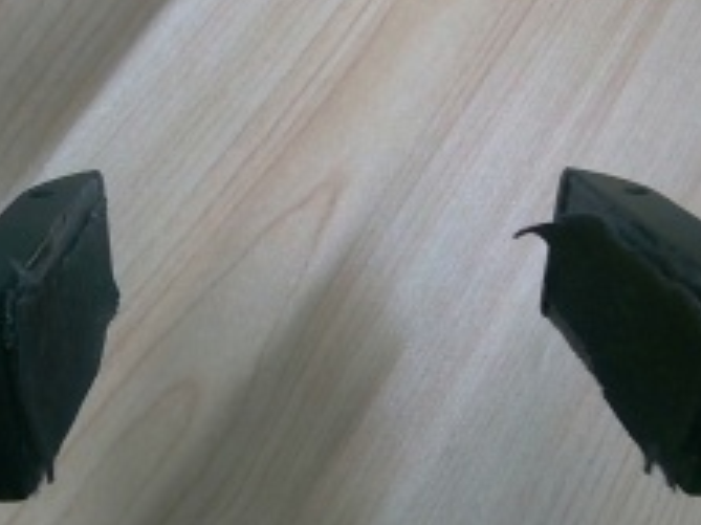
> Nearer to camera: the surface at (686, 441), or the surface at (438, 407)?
The surface at (686, 441).
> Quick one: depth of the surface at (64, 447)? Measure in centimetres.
About 12.1 centimeters.
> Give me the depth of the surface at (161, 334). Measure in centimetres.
About 12.8 centimeters.
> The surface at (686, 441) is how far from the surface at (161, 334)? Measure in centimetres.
About 8.8 centimeters.
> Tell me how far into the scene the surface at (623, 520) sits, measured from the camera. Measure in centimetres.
About 14.4 centimeters.
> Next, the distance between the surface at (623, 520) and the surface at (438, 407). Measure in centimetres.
About 4.4 centimeters.
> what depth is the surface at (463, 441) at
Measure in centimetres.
About 13.9 centimeters.
